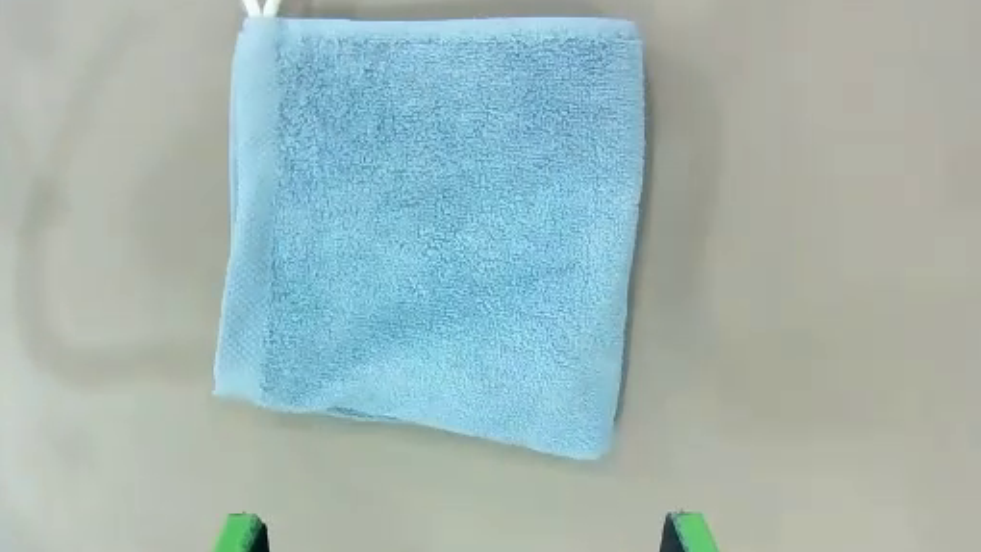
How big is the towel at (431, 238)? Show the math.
Real size: about 17.2 cm
Edges: (420, 424), (444, 21)
Apparent size = sqrt((444 - 420)^2 + (424 - 21)^2) = 404 px
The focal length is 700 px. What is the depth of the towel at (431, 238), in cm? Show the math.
Depth = focal length * real size / apparent size = 700 * 17.2 / 404 = 29.8 cm
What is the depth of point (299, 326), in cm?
32.0
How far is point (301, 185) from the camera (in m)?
0.302
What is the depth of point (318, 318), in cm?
31.9
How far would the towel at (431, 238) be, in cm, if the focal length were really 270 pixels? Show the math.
Depth = focal length * real size / apparent size = 270 * 17.2 / 404 = 11.5 cm
